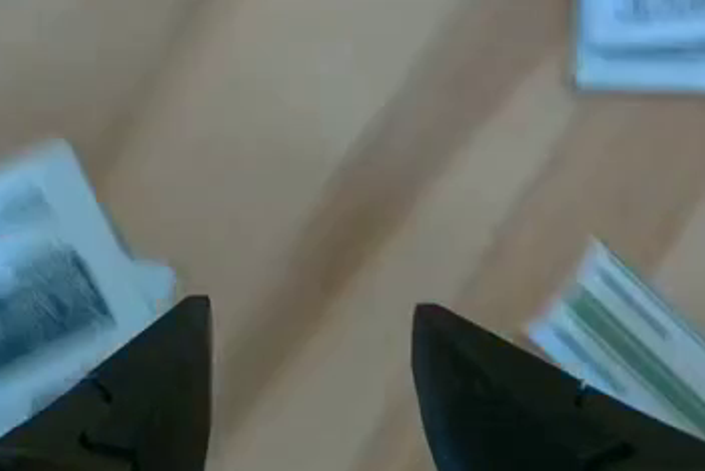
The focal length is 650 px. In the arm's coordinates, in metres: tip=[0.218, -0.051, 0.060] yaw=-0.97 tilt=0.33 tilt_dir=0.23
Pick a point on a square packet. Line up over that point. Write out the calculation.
Square packet: pixel (17, 283)
Spot straight below the gripper: (273, 279)
Offset right in the picture ≈ -0.065 m
Offset up in the picture ≈ 0.000 m
Picture right, in the arm's axes = (cos(yaw), sin(yaw)) = (cos(-0.97), sin(-0.97)) = (0.565, -0.825)
Picture up, in the arm's axes = (-sin(yaw), cos(yaw)) = (0.825, 0.565)
Move = offset right × picture right + offset up × picture up = -0.065 × (0.565, -0.825) + 0.000 × (0.825, 0.565) = (-0.037, 0.054) m
New position = tip + move = (0.218, -0.051) + (-0.037, 0.054) = (0.181, 0.003) m
Distance to move = √((-0.037)² + 0.054²) = 0.065 m
Lined up before moving (within 0.02 m)? 0.065 ≥ 0.02, so no
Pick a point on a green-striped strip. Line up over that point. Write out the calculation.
Green-striped strip: pixel (657, 349)
Spot straight below the gripper: (273, 279)
Offset right in the picture ≈ 0.106 m
Offset up in the picture ≈ -0.020 m
Picture right, in the arm's axes = (cos(yaw), sin(yaw)) = (cos(-0.97), sin(-0.97)) = (0.565, -0.825)
Picture up, in the arm's axes = (-sin(yaw), cos(yaw)) = (0.825, 0.565)
Move = offset right × picture right + offset up × picture up = 0.106 × (0.565, -0.825) + (-0.020) × (0.825, 0.565) = (0.043, -0.099) m
New position = tip + move = (0.218, -0.051) + (0.043, -0.099) = (0.261, -0.150) m
Distance to move = √(0.043² + (-0.099)²) = 0.108 m
Lined up before moving (within 0.02 m)? 0.108 ≥ 0.02, so no
